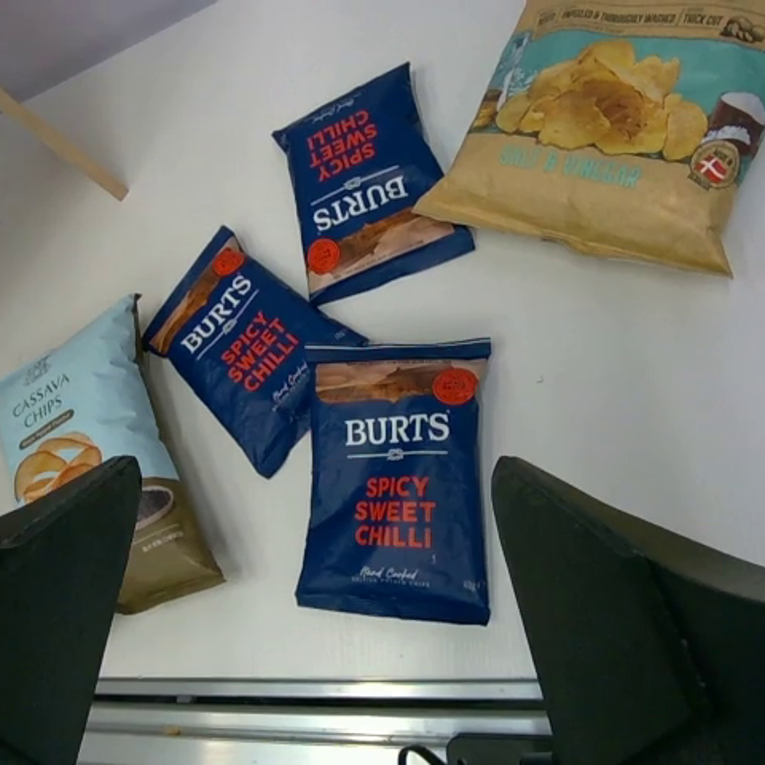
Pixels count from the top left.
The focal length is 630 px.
Q1. Toward the tan bag at (617, 134) in the image: is the dark blue bag at (235, 327) moved up or down?
A1. Up

Q2. To get to the tan bag at (617, 134) in this view, which way must the dark blue bag at (235, 327) slide, left or right?
A2. Right

Q3. Does forward motion of 40 cm put the gripper's fingertips on the far side of the point level with the tan bag at (617, 134)?
A3. Yep

